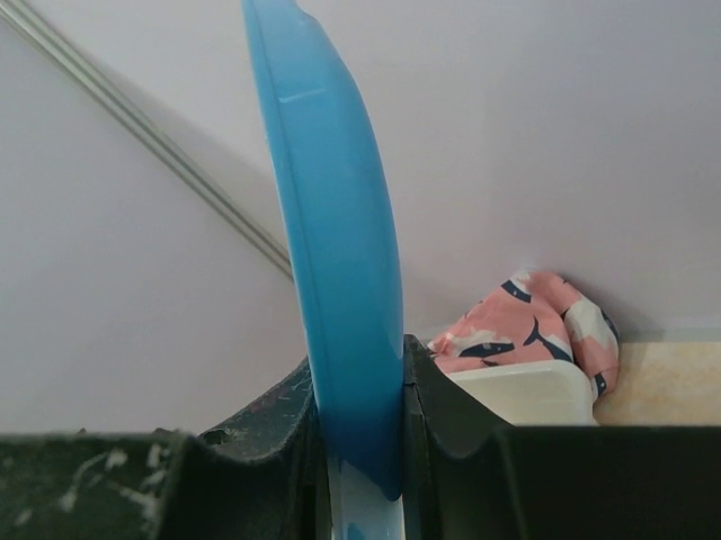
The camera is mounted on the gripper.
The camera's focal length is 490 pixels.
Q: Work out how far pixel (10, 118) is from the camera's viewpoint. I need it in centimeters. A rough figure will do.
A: 78 centimeters or so.
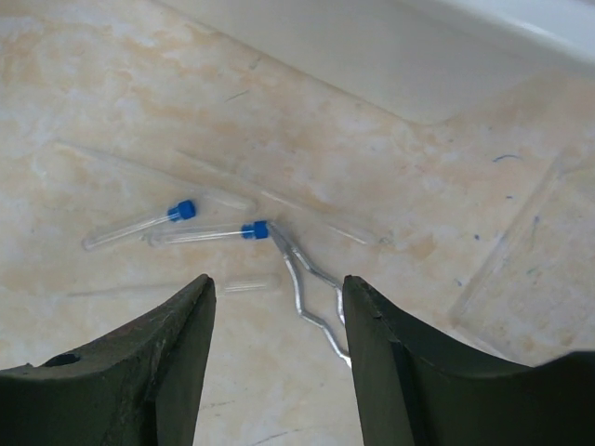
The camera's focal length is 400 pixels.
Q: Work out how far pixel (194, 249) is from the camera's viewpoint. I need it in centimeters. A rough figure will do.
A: 28 centimeters or so.
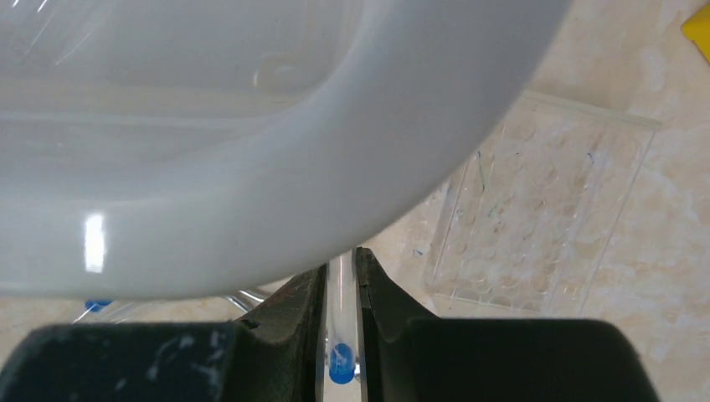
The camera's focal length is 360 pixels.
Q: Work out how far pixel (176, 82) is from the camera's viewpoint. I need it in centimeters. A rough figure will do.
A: 20 centimeters or so.
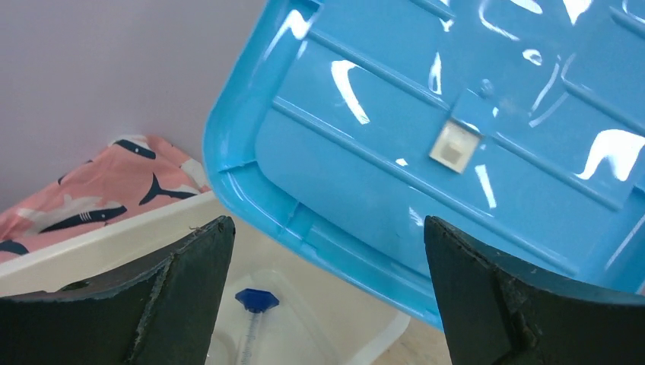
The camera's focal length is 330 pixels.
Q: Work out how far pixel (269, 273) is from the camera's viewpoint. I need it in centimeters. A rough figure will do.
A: 49 centimeters or so.
